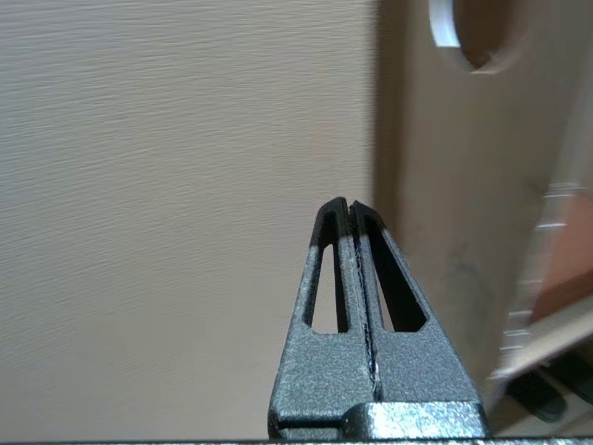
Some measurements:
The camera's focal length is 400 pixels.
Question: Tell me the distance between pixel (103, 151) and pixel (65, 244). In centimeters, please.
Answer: About 3.9 cm.

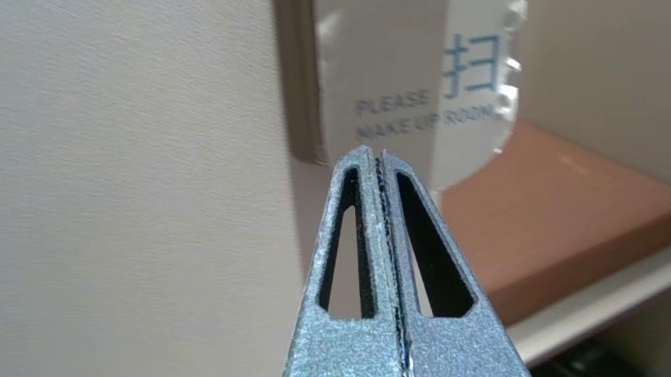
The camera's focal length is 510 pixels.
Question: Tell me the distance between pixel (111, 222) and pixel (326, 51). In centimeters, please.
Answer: About 12.3 cm.

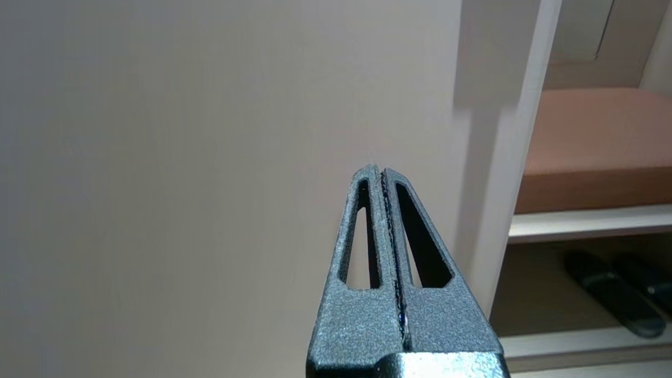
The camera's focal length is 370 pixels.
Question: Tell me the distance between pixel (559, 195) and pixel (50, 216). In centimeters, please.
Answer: About 74.3 cm.

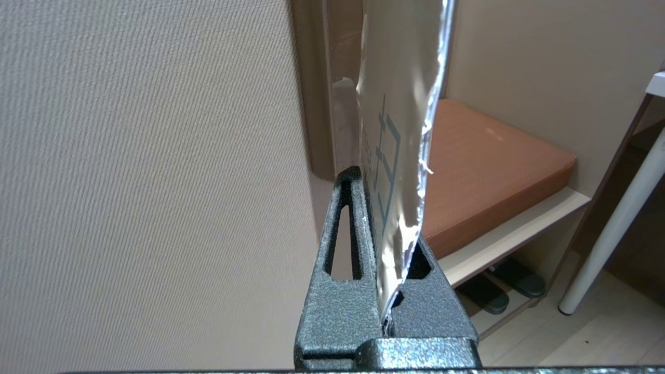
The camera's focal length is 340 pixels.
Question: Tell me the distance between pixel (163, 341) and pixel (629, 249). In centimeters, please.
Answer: About 148.1 cm.

